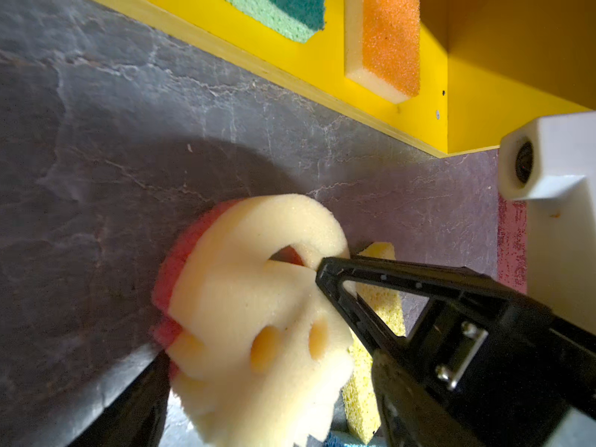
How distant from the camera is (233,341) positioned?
8.6 centimetres

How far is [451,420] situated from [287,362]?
0.175ft

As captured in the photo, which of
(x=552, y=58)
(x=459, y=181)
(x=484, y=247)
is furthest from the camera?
(x=484, y=247)

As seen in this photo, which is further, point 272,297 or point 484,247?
point 484,247

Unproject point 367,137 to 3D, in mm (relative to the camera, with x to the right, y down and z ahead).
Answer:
(57, -68, 219)

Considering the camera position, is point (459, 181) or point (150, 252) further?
point (459, 181)

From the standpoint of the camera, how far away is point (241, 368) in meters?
0.088

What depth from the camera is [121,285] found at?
0.311ft

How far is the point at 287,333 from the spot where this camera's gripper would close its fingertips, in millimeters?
14

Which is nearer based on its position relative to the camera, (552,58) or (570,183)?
(570,183)

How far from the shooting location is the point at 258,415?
88 millimetres

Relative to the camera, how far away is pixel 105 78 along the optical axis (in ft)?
0.297

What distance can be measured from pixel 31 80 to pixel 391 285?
16.2 cm

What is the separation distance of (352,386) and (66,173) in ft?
0.672

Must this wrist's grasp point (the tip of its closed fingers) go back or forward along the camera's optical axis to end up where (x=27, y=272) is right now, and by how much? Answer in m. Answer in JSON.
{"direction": "back", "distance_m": 0.018}

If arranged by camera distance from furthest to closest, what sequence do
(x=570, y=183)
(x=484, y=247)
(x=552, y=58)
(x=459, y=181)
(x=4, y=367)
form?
(x=484, y=247) > (x=459, y=181) > (x=552, y=58) > (x=570, y=183) > (x=4, y=367)

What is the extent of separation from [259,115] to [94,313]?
11.9cm

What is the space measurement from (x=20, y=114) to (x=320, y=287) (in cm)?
13.0

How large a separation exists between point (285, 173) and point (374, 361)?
0.103 metres

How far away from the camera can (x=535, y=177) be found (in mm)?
117

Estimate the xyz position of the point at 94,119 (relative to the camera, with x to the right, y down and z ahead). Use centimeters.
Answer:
(-7.8, -3.7, 8.8)

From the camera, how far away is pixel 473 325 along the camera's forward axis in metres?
0.111

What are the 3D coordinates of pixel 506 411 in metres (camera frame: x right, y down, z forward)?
(0.080, 0.068, 0.107)

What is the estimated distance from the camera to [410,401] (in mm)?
74

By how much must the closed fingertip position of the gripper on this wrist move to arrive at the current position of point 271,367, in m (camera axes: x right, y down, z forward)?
(0.001, 0.001, 0.001)

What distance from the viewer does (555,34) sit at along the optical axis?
245 mm

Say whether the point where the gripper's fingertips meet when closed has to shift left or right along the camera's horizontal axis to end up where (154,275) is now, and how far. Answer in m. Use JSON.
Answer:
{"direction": "left", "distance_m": 0.052}
